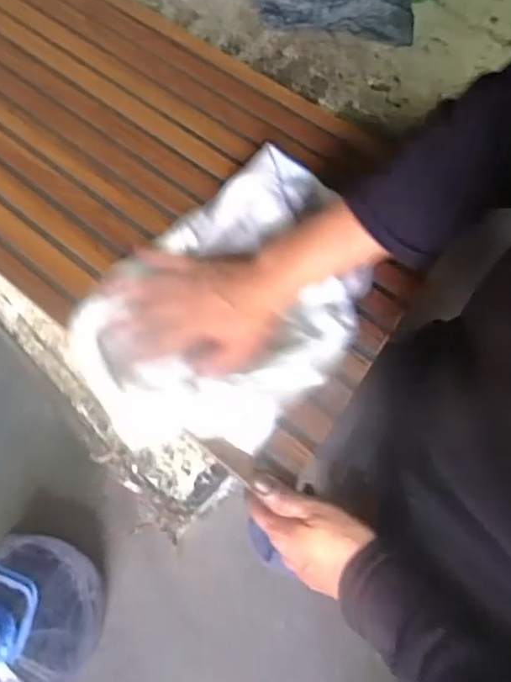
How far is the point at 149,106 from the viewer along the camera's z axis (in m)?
0.592

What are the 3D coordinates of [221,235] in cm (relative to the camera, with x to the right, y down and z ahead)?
(-3.4, -10.5, 53.7)

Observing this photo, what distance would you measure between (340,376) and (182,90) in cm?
35.2

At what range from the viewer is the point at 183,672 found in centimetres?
122.6

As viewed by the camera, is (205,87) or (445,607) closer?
(445,607)

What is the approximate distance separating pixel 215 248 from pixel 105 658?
0.973 meters

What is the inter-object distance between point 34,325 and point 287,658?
3.123 feet

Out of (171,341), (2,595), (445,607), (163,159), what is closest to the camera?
(445,607)

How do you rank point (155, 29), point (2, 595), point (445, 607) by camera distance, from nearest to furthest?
point (445, 607) → point (155, 29) → point (2, 595)

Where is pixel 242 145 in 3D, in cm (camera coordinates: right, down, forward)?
(-1.5, -21.2, 58.7)

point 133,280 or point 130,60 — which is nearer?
point 133,280

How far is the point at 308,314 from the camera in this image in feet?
1.752

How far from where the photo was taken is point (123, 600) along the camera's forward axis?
1222mm

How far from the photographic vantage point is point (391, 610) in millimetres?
443

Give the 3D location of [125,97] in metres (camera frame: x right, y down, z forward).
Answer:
(-0.147, -0.277, 0.593)

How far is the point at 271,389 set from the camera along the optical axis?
49.9 cm

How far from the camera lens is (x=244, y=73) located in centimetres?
63.1

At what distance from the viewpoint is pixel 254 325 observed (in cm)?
50.4

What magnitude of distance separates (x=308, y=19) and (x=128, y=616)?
1.112 metres

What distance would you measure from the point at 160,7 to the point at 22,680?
2.974 feet

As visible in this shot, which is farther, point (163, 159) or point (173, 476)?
point (163, 159)

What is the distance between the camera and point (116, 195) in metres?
0.557

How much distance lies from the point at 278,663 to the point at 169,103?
1058mm
